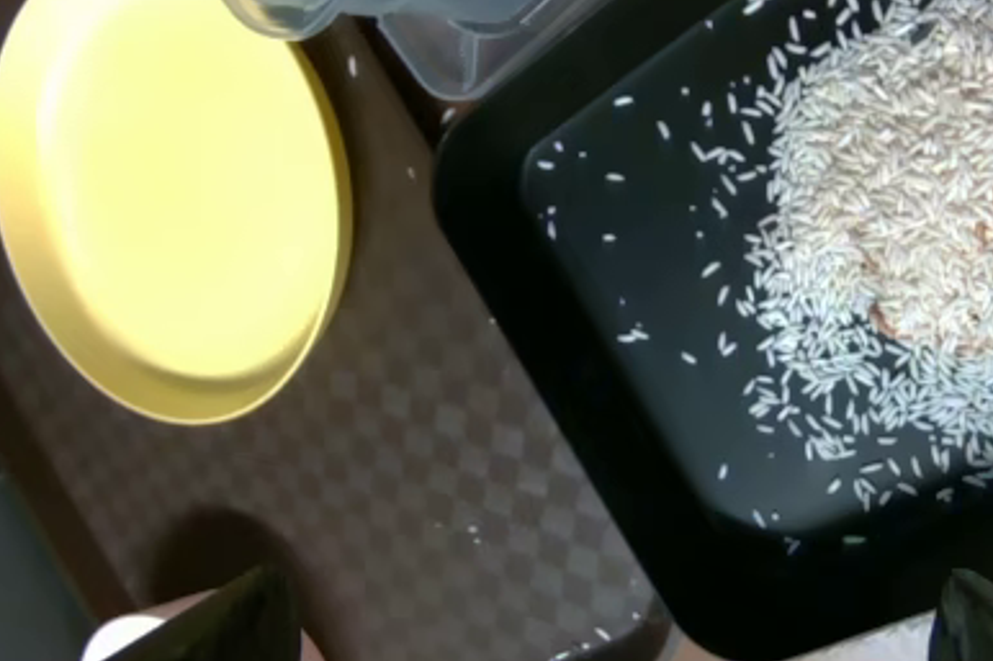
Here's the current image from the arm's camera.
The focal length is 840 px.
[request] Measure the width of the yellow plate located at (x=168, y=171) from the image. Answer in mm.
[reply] 181
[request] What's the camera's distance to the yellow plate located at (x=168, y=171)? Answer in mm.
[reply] 341
